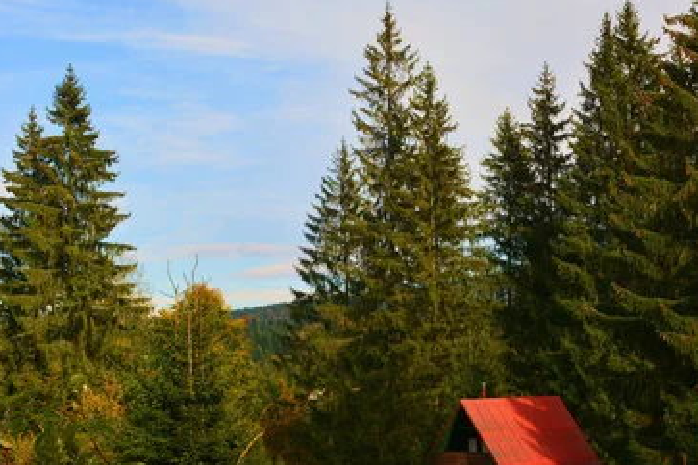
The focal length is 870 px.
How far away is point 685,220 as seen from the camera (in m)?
26.6

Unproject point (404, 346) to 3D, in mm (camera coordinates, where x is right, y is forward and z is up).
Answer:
(2295, 35668, -4703)

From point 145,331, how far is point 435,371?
63.3ft

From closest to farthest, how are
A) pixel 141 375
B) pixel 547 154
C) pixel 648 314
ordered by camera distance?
1. pixel 141 375
2. pixel 648 314
3. pixel 547 154

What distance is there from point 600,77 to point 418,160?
28.8ft

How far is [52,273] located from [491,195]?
65.2 ft

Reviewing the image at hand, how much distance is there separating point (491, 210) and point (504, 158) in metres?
2.72

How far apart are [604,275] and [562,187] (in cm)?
640

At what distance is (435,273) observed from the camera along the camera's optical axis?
37.0 m

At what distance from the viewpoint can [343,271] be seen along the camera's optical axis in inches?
1606

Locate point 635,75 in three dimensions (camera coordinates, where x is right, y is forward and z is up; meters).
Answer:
(12.24, 37.13, 6.69)

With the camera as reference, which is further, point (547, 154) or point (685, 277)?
point (547, 154)

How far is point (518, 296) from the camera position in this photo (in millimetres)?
39227

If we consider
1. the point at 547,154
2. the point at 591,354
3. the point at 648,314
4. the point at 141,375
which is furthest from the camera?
the point at 547,154

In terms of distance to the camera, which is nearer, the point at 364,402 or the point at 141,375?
the point at 141,375

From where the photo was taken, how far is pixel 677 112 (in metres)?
27.0

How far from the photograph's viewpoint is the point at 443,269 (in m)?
37.4

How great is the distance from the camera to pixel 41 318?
3745 cm

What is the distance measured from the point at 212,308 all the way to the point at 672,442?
15882 mm

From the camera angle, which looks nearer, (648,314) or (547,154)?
(648,314)

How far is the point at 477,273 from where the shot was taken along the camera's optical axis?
37678mm

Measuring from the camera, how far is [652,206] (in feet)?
89.5

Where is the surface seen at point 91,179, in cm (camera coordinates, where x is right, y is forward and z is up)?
(-1132, 3964, 229)
